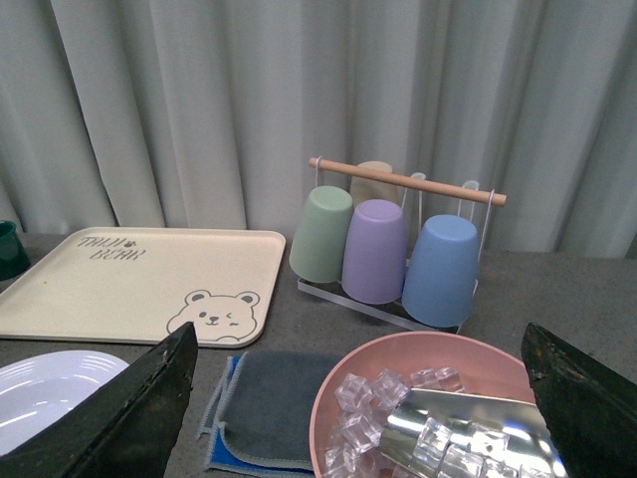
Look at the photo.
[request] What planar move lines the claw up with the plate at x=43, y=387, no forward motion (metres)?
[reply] The offset is 0.298 m left and 0.267 m down.
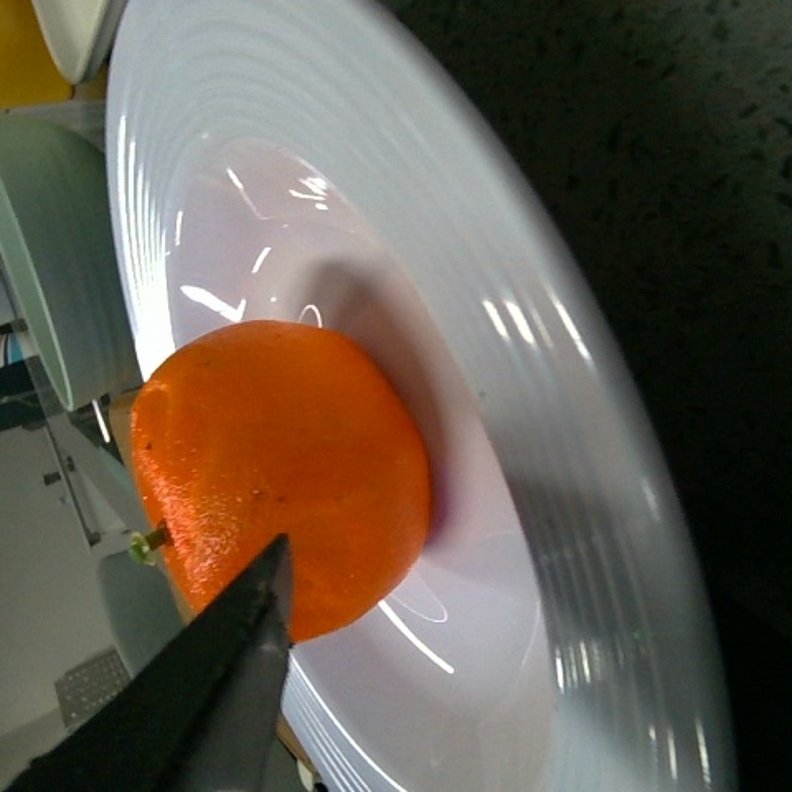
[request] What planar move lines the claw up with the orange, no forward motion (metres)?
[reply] The offset is 0.031 m left and 0.003 m up.
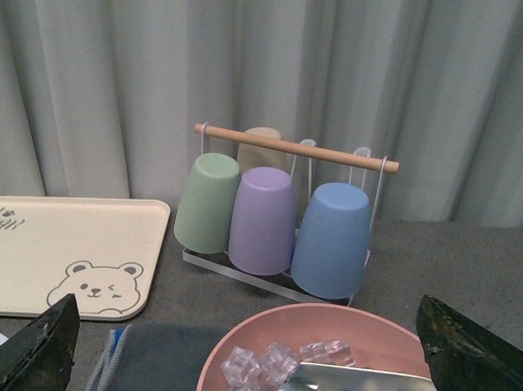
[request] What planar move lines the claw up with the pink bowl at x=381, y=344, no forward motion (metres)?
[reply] The offset is 0.141 m right and 0.201 m down.
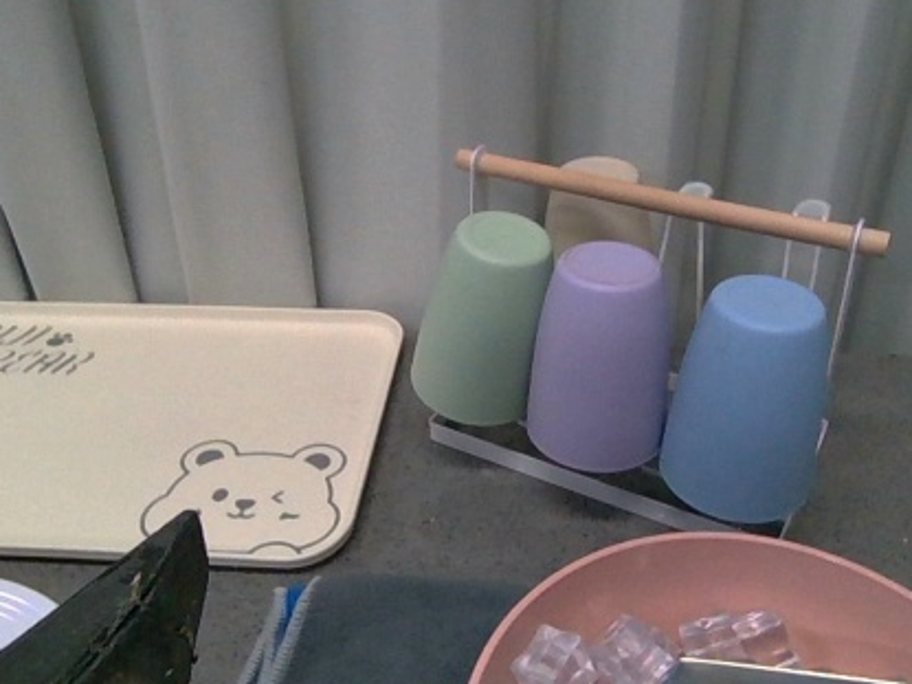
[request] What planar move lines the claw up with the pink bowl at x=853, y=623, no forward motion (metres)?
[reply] The offset is 0.142 m right and 0.202 m down.
